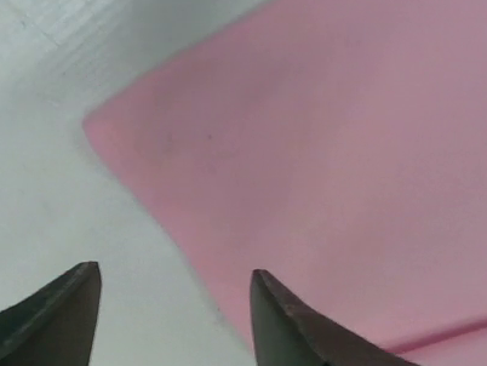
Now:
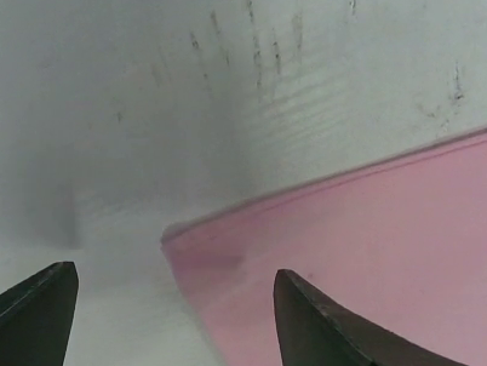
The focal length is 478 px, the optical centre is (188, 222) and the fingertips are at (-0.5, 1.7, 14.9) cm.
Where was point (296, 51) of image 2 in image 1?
out of view
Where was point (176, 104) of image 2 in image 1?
[59, 6]
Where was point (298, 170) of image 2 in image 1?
[169, 42]
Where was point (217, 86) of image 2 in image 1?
out of view
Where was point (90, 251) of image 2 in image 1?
[35, 142]
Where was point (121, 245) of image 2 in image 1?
[56, 133]
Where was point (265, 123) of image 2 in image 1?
[129, 9]
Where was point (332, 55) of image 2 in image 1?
out of view
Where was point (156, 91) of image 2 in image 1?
out of view
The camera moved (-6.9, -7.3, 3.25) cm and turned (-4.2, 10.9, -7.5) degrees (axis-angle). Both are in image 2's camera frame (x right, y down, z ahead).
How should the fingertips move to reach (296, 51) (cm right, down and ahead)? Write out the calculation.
In image 1: out of view, so can't triangulate
Depth by eye: about 13.0 cm
Right of the camera = (x - centre x) * depth / focal length = (296 - 188) * 13.0 / 478 = 2.9 cm
Down from the camera = (y - centre y) * depth / focal length = (51 - 222) * 13.0 / 478 = -4.7 cm
Offset = (right, down, depth) - fingertips = (2.9, -4.7, 13.0) - (-0.5, 1.7, 14.9) = (3.4, -6.4, -1.9) cm
Between the fingers? no
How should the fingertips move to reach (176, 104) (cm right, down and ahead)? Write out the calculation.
In image 1: (59, 6)
Lens distortion: small
Corrected for the turn = (59, 6) rotated by (4.2, -10.9, 7.5) degrees = (-16, -78)
Shift in x = -16 - 176 = -192 px
Pixels from centre = -16 - 188 = -204 px
Depth = (focal length * move right - pixels from centre * move ahead) / shift = (478 * (-6.9) - (-204) * 3.25) / (-192) = (-3298.2 - (-663)) / (-192) = -2635.2 / (-192) = 13.7 cm
Right of the camera = (x - centre x) * depth / focal length = (176 - 188) * 13.7 / 478 = -0.3 cm
Down from the camera = (y - centre y) * depth / focal length = (104 - 222) * 13.7 / 478 = -3.4 cm
Offset = (right, down, depth) - fingertips = (-0.3, -3.4, 13.7) - (-0.5, 1.7, 14.9) = (0.2, -5.1, -1.2) cm
Between the fingers? no
